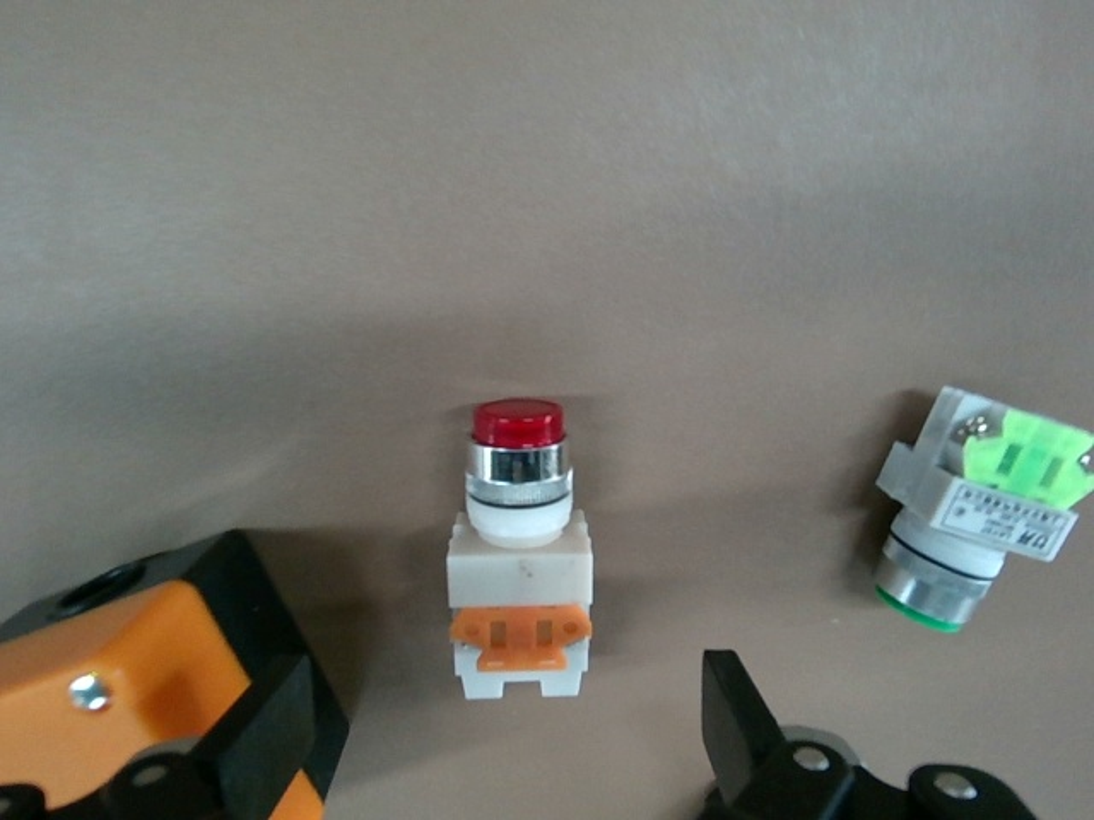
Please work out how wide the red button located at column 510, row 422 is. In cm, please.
Something like 2.2 cm.
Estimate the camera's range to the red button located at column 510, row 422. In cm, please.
Its depth is about 16.1 cm.
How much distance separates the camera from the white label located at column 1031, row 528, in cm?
It's about 16.9 cm away.
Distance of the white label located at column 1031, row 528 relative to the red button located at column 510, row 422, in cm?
Just about 13.7 cm.
